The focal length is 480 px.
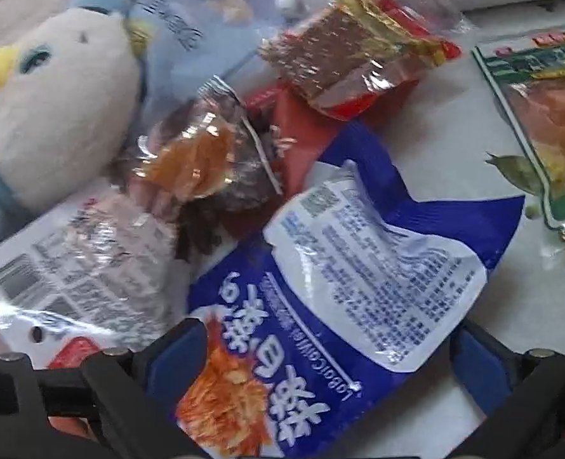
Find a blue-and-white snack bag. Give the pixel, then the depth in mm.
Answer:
[363, 301], 156 mm

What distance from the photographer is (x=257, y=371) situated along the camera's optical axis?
0.568ft

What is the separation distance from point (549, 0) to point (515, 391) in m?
0.274

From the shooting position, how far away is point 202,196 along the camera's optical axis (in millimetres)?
214

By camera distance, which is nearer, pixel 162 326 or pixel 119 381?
pixel 119 381

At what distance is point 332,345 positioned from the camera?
15.6 cm

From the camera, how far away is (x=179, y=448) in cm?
6.8

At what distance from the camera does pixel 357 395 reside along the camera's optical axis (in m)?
0.146

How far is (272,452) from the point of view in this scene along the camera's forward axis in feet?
0.495

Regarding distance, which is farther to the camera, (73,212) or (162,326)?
(73,212)

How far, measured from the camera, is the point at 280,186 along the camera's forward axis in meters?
0.208

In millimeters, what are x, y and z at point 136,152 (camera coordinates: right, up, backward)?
(-84, 43, -259)

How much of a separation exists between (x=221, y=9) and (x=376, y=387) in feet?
0.834

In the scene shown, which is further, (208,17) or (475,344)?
(208,17)

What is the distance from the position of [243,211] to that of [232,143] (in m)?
0.036

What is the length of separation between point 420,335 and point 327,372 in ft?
0.110

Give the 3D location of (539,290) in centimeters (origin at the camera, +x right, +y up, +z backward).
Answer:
(9.4, -2.3, -15.7)

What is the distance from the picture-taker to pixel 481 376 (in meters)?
0.116
